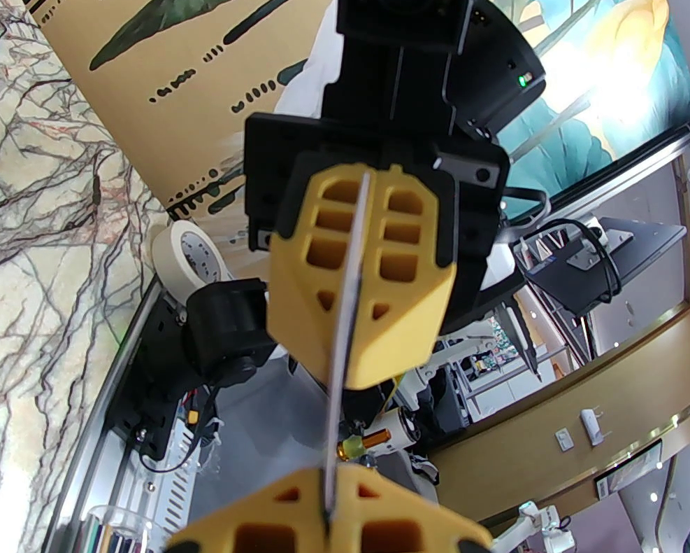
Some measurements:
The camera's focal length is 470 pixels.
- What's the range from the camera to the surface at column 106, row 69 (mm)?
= 568
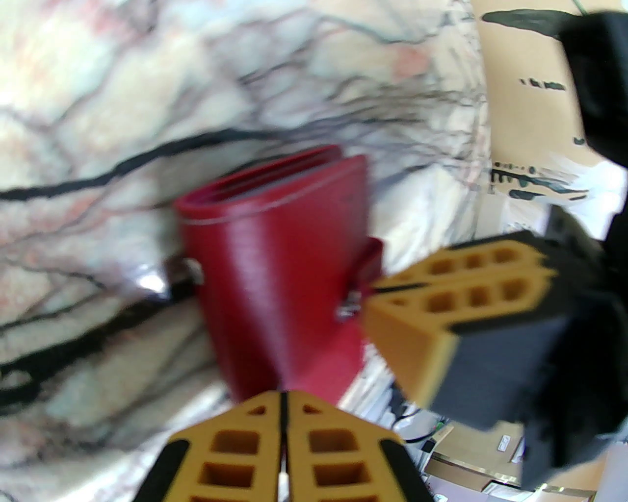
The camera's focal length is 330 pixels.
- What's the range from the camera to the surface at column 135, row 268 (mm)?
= 74
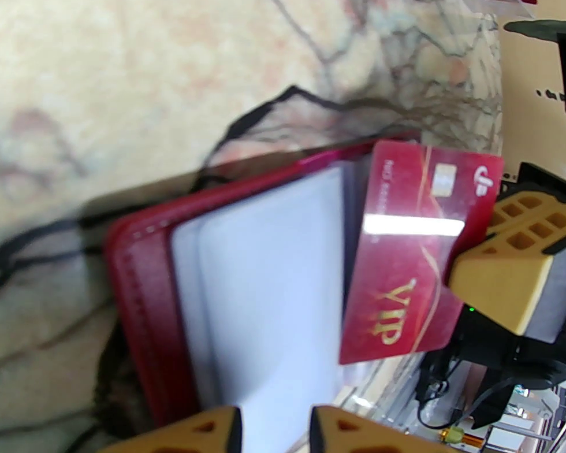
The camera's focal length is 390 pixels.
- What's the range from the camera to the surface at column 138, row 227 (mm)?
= 66
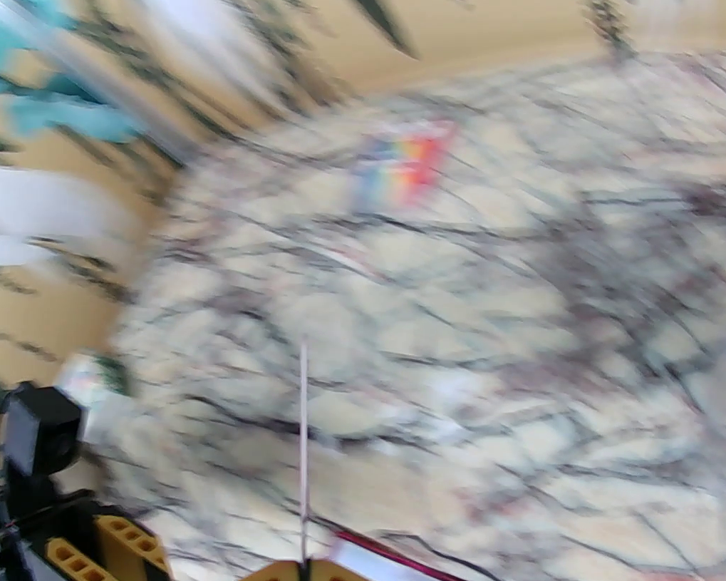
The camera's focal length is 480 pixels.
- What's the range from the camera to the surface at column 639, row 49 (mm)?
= 406
